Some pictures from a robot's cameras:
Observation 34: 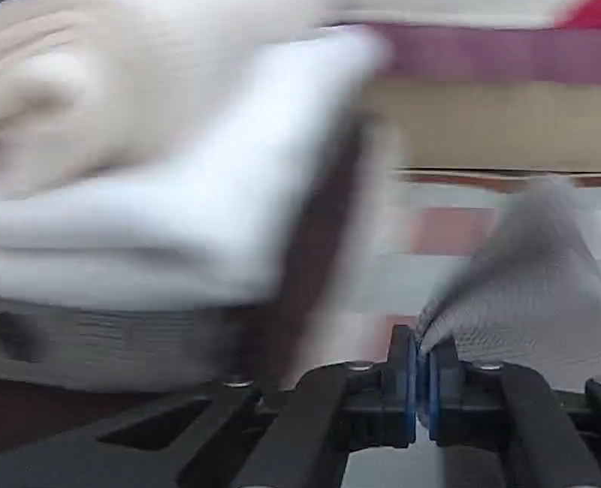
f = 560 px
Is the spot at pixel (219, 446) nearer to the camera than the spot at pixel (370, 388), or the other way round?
the spot at pixel (219, 446)
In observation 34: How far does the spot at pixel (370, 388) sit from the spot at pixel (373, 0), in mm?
348 mm
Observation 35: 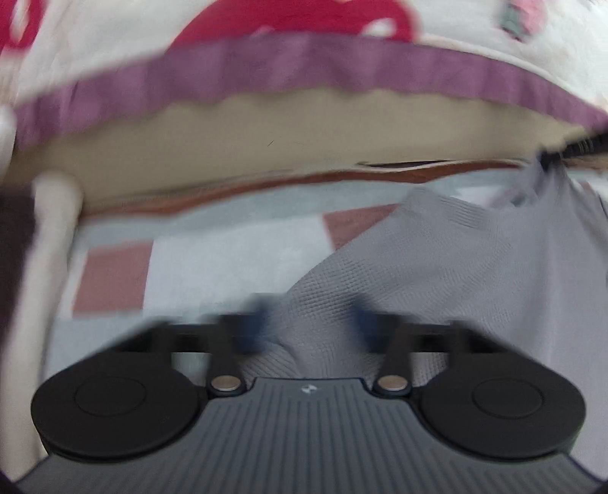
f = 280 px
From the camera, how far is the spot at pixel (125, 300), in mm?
164 mm
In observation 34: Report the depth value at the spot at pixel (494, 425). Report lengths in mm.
94 mm
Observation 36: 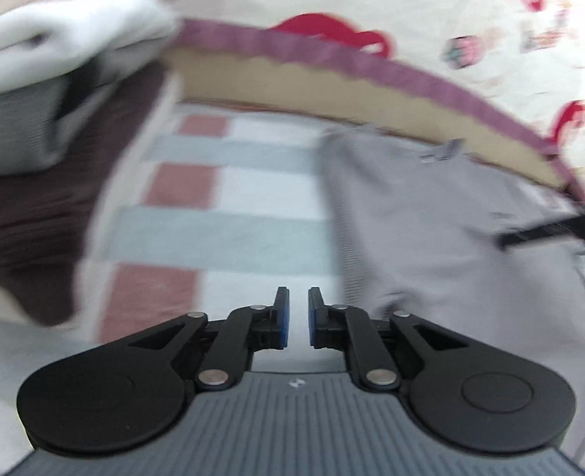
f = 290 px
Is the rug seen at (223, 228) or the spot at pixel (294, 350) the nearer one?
the spot at pixel (294, 350)
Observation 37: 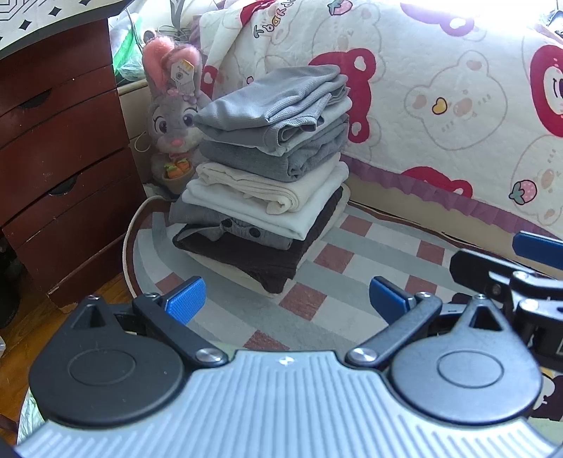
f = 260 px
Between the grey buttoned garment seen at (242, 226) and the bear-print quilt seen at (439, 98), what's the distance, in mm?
496 mm
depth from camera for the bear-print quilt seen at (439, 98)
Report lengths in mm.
458 mm
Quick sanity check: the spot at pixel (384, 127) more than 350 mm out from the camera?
yes
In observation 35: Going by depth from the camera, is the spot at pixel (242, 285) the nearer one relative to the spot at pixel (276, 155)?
yes
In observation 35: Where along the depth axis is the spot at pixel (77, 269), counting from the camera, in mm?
177 mm
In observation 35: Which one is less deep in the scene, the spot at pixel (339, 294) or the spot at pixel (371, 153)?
the spot at pixel (339, 294)
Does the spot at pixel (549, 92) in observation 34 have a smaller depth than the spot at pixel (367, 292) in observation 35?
no
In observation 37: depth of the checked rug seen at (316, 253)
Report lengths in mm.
574 mm
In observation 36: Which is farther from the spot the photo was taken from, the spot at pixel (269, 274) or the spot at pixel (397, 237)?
the spot at pixel (397, 237)
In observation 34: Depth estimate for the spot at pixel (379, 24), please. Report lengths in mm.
392 mm
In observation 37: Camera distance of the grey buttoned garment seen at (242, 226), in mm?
428 mm
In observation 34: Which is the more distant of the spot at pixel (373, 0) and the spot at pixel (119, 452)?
the spot at pixel (373, 0)
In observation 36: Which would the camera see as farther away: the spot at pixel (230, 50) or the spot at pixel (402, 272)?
the spot at pixel (230, 50)
